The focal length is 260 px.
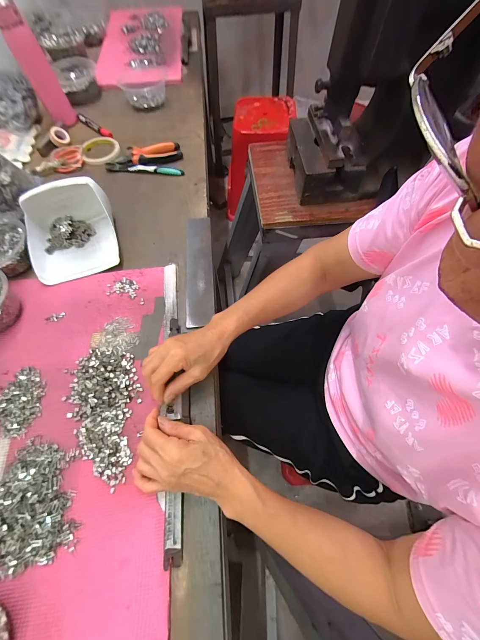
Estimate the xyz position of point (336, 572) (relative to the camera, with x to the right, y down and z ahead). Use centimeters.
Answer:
(9.8, 25.7, 27.0)

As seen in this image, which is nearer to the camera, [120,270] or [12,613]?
[12,613]

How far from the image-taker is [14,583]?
0.982 ft

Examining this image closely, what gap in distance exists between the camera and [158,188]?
59.9cm

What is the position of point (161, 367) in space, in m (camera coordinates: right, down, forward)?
(-0.102, 0.061, 0.342)

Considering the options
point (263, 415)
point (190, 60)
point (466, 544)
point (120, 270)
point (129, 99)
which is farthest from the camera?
point (190, 60)

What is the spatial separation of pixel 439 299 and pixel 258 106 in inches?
53.21

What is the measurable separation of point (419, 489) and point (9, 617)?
45.6cm

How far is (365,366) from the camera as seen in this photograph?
0.35 metres

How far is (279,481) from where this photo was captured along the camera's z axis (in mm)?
928

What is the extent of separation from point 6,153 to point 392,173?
889 millimetres

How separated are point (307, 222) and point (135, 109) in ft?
1.91

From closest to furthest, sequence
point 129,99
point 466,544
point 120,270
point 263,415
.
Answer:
point 466,544
point 120,270
point 263,415
point 129,99

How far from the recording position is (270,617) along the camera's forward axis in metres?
0.67

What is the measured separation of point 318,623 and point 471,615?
16.80 inches

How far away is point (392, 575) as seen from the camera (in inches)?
10.44

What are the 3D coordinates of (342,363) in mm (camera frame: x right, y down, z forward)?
(176, 75, 456)

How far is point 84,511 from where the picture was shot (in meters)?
0.33

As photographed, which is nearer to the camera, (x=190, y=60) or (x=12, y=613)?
(x=12, y=613)

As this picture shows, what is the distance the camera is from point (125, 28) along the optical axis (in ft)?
3.07

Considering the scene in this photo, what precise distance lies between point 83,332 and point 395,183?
697 mm

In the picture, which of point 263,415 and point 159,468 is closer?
point 159,468

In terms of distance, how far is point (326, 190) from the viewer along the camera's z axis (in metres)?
0.59
